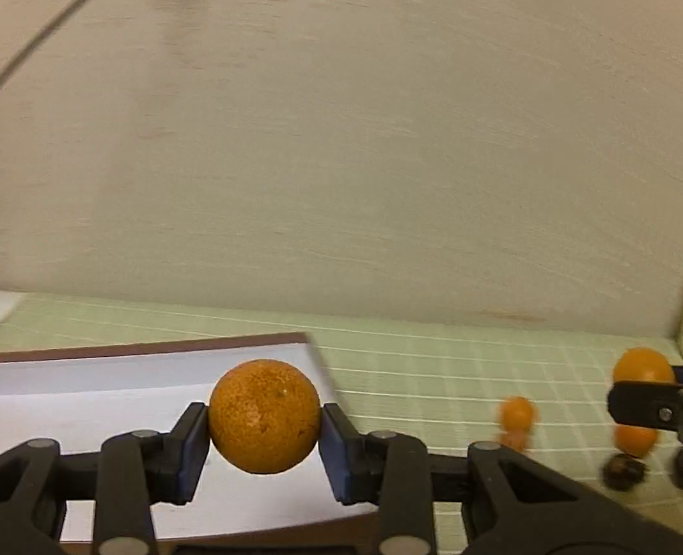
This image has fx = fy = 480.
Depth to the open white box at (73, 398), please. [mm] The open white box at (73, 398) lies at roughly 356 mm from the camera.
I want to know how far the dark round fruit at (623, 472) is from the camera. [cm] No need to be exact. The distance from the camera to the dark round fruit at (623, 472) is 31 cm.
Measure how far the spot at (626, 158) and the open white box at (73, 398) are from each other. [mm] Straight-line distance, the spot at (626, 158) to the open white box at (73, 398): 642 mm.
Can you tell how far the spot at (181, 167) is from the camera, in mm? From where the picture was taken, the spot at (181, 167) is about 512 mm away.
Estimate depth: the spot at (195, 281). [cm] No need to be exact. From the viewpoint of this photo, the spot at (195, 281) is 56 cm away.
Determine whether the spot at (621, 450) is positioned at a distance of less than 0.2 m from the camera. No.
